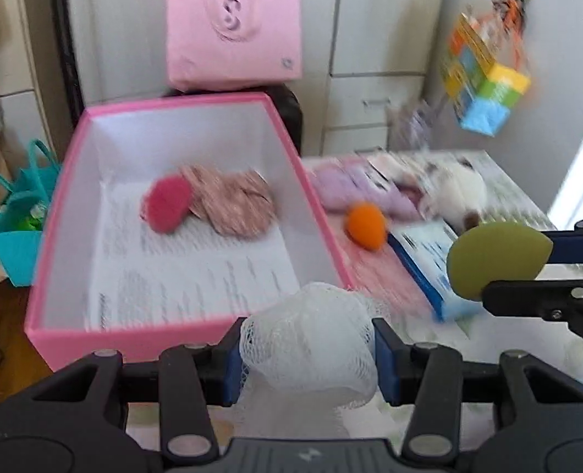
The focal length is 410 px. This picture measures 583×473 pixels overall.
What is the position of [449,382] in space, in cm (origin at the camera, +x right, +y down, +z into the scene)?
(3.5, 3.2, 8.2)

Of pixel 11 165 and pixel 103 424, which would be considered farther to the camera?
pixel 11 165

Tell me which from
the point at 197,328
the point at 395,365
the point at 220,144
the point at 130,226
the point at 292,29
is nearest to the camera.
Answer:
the point at 395,365

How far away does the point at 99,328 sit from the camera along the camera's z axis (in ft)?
1.06

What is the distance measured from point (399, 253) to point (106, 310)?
295 millimetres

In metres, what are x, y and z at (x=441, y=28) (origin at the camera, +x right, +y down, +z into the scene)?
(0.466, -0.653, 1.106)

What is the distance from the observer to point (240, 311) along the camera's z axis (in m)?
0.36

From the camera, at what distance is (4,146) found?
1042 mm

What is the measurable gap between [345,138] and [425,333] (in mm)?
1067

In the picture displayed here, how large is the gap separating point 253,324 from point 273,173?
1.037 feet

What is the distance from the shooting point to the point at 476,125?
909mm

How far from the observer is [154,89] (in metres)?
1.01

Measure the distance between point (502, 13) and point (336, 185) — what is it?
739 mm

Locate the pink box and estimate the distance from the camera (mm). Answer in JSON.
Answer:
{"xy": [171, 329], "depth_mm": 217}

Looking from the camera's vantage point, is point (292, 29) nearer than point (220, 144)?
No

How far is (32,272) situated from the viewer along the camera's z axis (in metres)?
0.89

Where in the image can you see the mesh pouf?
[310,339]

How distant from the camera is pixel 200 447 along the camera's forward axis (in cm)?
6.1

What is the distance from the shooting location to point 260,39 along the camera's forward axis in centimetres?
88.1
